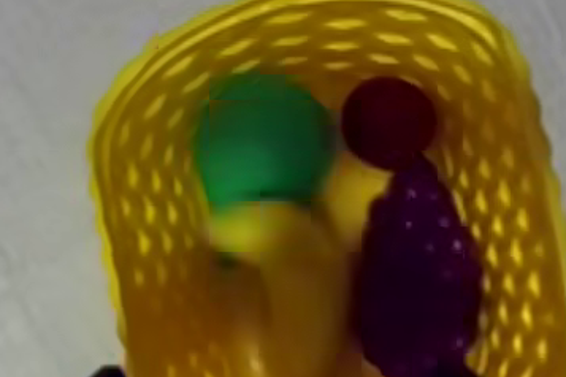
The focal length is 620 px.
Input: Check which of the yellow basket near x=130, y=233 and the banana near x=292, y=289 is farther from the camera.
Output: The banana.
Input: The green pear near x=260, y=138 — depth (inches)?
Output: 10.8 inches.
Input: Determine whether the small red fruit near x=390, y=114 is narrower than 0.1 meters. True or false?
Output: True.
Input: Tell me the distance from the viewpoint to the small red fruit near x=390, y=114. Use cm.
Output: 29.7 centimeters.
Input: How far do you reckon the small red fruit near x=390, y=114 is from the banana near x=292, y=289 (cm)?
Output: 9.8 centimeters.
